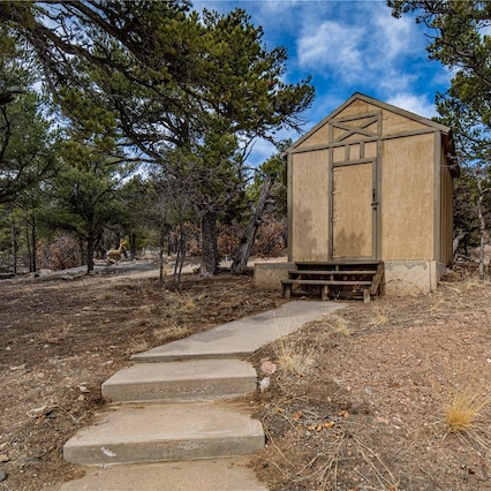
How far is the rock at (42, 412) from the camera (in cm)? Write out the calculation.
Opposite edges: (28, 414), (54, 408)
True span: about 20.2 cm
Apparent span = sqrt((54 - 28)^2 + (414 - 408)^2) = 27 px
Focal length: about 350 px
Distance = focal length * true span / apparent span = 350 * 20.2 / 27 = 261.9 cm
